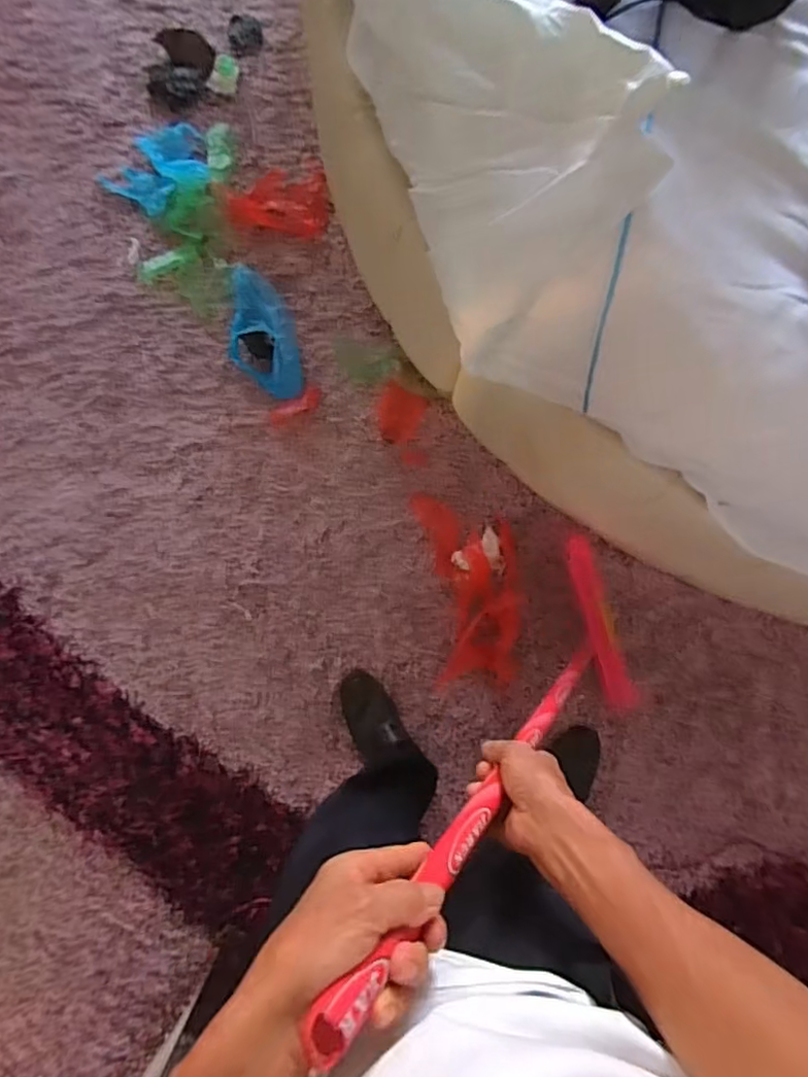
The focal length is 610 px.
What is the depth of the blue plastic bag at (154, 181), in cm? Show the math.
Edges: (109, 194), (199, 133)
Actual span: about 21.4 cm
Span in the image = sqrt((199 - 109)^2 + (194 - 133)^2) = 109 px
Depth = focal length * actual span / span in the image = 610 * 21.4 / 109 = 119.8 cm
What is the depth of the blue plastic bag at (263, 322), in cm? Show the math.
Edges: (250, 267), (271, 398)
Actual span: about 25.6 cm
Span in the image = sqrt((271 - 250)^2 + (398 - 267)^2) = 133 px
Depth = focal length * actual span / span in the image = 610 * 25.6 / 133 = 117.4 cm
